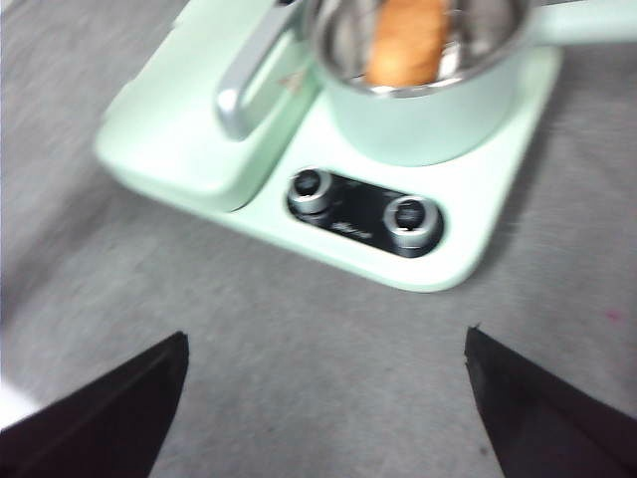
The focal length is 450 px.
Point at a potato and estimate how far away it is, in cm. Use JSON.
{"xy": [406, 40], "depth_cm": 30.2}
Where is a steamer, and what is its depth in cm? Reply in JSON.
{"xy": [422, 110], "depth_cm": 29.4}
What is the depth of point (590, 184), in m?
0.370
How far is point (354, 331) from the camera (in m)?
0.364
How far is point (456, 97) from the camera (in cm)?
28.7
